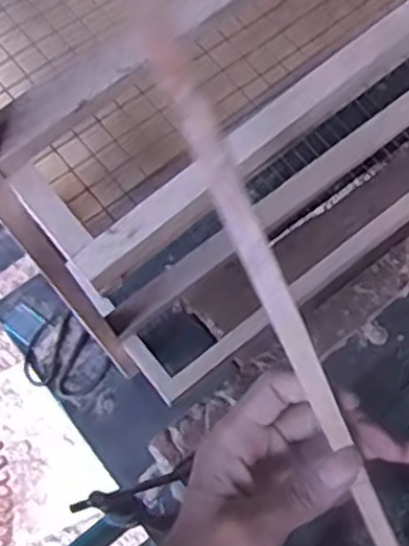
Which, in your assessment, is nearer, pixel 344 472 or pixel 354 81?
pixel 344 472

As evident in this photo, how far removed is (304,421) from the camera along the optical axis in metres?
0.354

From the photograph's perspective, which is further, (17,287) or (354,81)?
(17,287)

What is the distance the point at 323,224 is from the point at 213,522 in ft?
1.802

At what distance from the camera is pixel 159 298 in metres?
0.700

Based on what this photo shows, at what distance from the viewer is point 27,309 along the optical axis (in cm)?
85.2

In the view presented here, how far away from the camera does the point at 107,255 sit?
0.403m

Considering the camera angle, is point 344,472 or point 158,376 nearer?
point 344,472

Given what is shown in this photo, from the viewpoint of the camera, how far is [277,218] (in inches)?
28.63

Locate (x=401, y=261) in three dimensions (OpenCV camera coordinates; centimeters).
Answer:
(19.8, -1.2, 74.8)

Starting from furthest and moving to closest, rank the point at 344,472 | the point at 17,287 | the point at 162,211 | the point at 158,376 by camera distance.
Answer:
the point at 17,287 > the point at 158,376 > the point at 162,211 > the point at 344,472

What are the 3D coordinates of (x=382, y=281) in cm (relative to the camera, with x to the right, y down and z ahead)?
(17.7, 0.8, 74.1)

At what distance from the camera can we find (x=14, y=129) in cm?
40.8

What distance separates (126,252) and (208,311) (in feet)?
1.366

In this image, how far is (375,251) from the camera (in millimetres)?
757

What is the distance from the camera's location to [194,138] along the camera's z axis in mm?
233

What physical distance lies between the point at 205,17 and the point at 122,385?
45.5cm

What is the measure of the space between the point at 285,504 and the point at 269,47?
27.6 cm

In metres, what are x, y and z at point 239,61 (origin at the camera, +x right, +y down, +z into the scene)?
(0.022, -0.125, 0.459)

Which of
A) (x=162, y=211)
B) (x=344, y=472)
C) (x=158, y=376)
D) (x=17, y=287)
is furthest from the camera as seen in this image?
(x=17, y=287)

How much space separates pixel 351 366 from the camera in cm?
73.4

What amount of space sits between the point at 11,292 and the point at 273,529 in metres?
0.602

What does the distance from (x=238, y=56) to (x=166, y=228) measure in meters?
0.120
